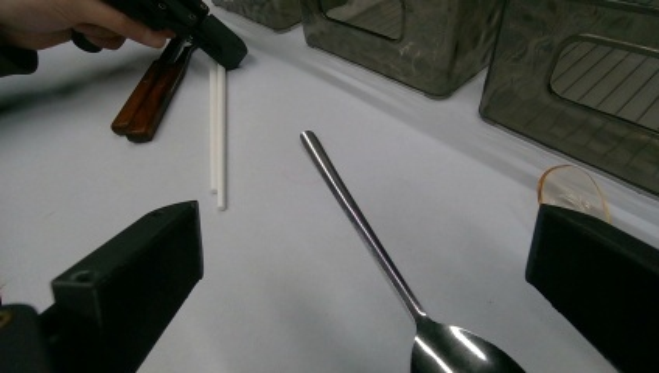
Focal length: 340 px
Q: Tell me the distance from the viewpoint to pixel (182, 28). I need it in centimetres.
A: 25.9
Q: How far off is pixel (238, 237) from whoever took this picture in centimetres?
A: 17.4
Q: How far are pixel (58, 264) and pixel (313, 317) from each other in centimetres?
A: 14.2
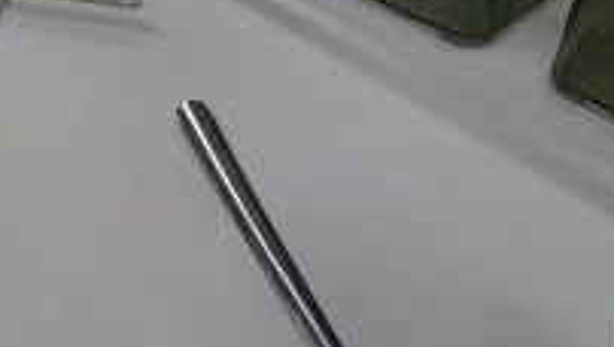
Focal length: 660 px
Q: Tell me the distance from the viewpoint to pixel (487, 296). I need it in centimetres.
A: 15.8
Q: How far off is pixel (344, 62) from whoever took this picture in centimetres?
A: 22.1
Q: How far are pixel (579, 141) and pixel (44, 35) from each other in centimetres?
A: 18.2
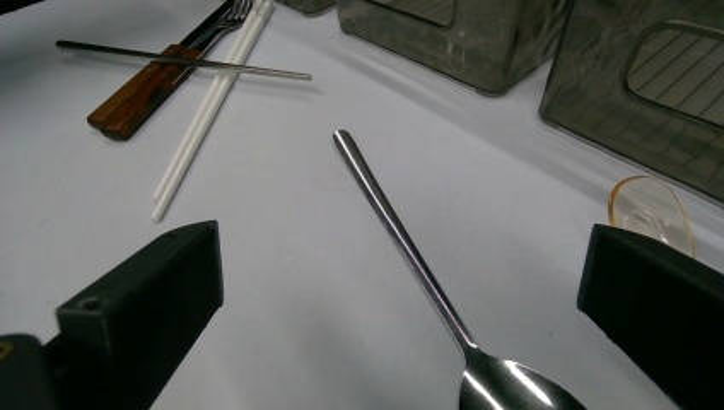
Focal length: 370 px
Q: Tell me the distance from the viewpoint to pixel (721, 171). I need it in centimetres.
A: 14.6
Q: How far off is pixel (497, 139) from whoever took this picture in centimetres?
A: 19.3
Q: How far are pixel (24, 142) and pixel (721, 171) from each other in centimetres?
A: 38.4
